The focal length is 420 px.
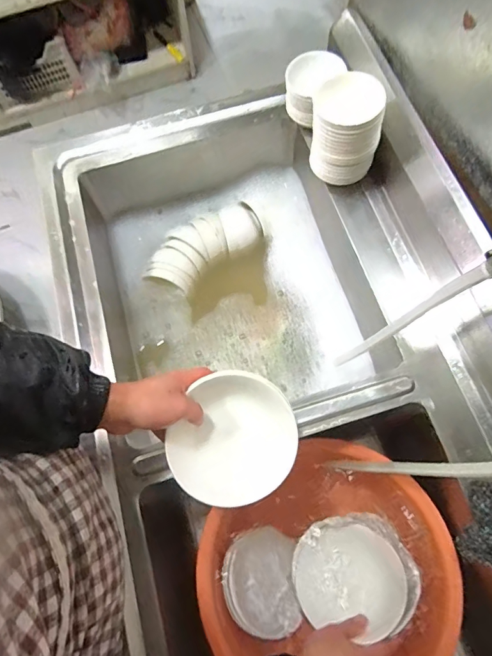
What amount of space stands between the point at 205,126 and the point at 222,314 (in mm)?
353

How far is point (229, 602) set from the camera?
2.043 feet

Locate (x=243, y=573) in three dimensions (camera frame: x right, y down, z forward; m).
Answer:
(-0.004, 0.380, 0.644)

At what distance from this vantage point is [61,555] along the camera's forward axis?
1.135 feet

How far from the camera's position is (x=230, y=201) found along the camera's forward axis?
2.903 feet

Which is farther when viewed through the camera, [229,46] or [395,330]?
[229,46]

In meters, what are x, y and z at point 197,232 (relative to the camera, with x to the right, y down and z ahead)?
(-0.102, -0.202, 0.877)

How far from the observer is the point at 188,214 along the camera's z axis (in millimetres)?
890

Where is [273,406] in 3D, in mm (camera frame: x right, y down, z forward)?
(33, 94, 498)

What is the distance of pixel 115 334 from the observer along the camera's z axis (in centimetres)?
83.4

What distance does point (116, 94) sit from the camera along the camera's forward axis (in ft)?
6.012

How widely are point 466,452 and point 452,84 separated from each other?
485 mm

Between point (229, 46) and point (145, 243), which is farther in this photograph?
point (229, 46)

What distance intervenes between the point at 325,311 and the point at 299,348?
0.092 meters

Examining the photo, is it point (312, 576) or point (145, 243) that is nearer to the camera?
point (312, 576)

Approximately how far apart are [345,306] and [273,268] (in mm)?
163

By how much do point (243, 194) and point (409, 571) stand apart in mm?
734

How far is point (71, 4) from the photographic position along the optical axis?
160.7 cm

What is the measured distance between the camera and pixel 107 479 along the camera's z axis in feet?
2.432

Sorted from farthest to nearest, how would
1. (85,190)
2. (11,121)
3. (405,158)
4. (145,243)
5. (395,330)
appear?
(11,121) > (145,243) > (85,190) > (405,158) > (395,330)

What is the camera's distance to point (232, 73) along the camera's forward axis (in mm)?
2091

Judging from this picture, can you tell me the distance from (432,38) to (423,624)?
0.805 meters

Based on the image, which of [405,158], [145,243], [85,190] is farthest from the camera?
[145,243]
